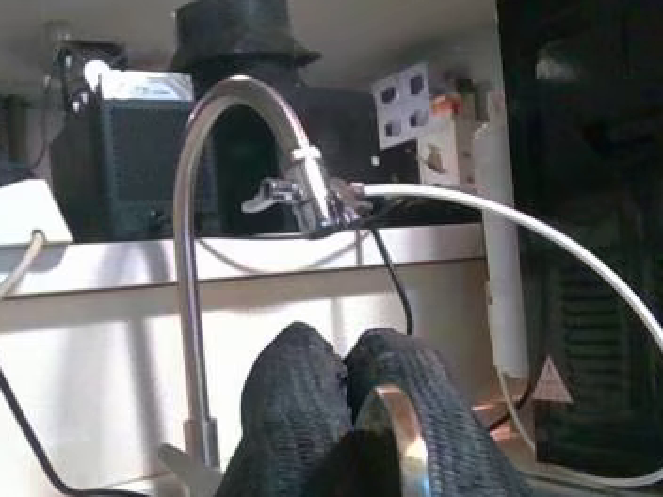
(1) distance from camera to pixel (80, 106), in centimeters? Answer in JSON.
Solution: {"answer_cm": 76.5}
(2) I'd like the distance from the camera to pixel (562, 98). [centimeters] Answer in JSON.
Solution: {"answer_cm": 69.1}
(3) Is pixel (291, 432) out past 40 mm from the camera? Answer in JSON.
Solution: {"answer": true}
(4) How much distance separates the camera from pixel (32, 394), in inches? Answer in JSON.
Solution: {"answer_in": 23.2}
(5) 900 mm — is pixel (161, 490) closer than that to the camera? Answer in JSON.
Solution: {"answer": true}
